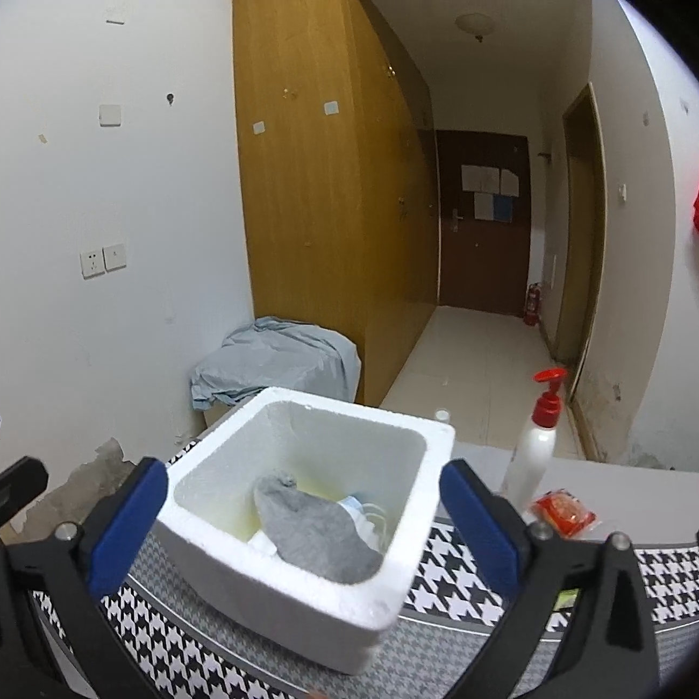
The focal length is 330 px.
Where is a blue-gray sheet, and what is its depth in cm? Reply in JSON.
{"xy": [276, 366], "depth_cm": 127.2}
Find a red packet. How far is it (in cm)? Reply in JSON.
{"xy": [565, 513], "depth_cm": 26.9}
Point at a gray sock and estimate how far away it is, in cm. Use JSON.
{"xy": [313, 529], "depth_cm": 27.1}
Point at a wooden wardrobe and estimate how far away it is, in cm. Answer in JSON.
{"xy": [329, 214], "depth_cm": 126.7}
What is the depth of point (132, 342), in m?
1.08
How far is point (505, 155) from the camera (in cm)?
245.4
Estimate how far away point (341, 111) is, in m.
1.03
